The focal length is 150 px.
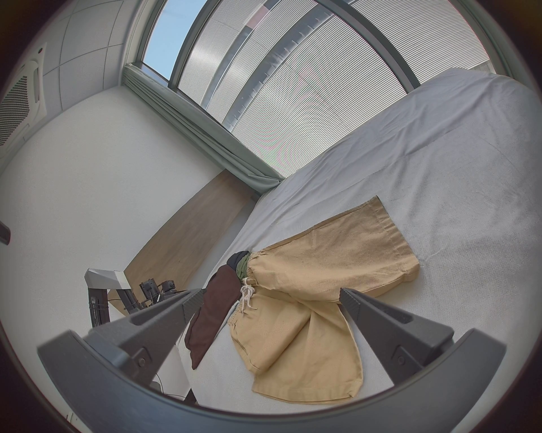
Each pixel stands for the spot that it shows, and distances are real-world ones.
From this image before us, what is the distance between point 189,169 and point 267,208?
2.724ft

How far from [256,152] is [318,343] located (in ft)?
4.57

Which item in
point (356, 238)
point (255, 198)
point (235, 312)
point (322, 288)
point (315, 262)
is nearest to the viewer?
point (322, 288)

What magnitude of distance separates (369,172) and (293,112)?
89.8 centimetres

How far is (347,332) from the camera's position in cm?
16.2

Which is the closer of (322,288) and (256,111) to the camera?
(322,288)

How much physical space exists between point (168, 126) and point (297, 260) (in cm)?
174.2

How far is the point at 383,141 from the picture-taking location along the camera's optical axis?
435 mm

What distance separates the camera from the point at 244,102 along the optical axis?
104.1 cm

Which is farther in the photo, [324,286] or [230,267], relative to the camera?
[230,267]

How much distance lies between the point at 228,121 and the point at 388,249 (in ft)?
4.92

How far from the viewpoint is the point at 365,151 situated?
1.638ft

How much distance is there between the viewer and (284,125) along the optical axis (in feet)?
3.52

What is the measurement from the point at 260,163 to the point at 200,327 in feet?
4.09

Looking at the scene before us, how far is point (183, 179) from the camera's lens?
112.7 centimetres

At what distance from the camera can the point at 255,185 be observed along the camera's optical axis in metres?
1.35

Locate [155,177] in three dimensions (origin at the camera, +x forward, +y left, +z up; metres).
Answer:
(0.980, 0.932, 0.322)

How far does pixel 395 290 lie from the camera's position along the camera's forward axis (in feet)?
0.47

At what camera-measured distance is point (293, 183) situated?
3.239 feet

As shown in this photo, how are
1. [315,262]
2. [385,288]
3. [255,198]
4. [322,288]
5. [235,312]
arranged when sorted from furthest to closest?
[255,198], [235,312], [315,262], [322,288], [385,288]

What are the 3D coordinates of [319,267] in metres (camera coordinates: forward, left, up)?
(0.304, -0.108, -0.112)

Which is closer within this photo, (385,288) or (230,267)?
(385,288)

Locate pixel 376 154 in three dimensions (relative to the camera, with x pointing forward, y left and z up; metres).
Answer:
(0.425, -0.377, 0.223)
